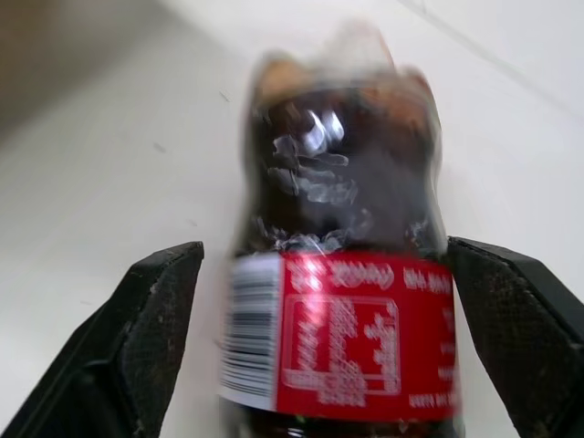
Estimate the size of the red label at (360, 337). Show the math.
True span ≈ 4.3 cm
Endpoints: (280, 337), (454, 337)
Apparent span = 454 − 280 = 174 px
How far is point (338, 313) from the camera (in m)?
0.08
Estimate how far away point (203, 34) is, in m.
0.15
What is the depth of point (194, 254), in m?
0.09
